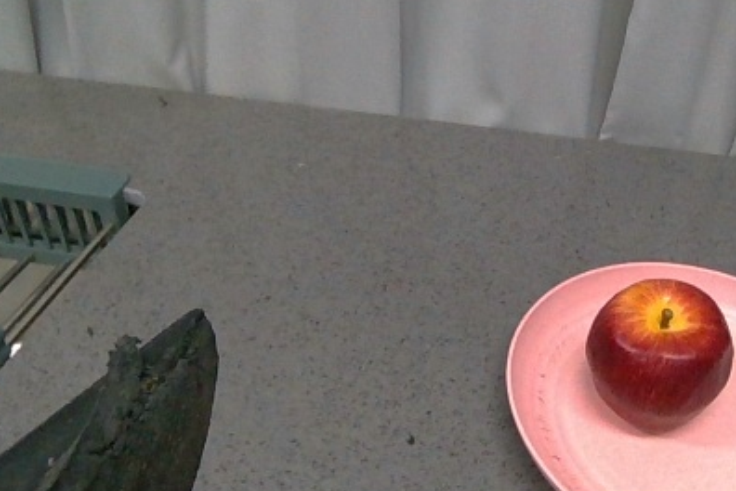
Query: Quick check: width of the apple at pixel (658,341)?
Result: I'd put it at 3.3 in.
